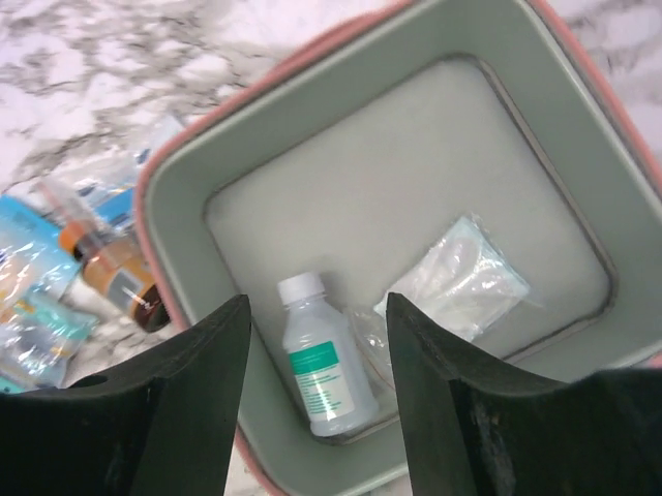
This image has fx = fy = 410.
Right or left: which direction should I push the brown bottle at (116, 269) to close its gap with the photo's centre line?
right
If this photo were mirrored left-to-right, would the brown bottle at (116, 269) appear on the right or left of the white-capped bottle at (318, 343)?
right
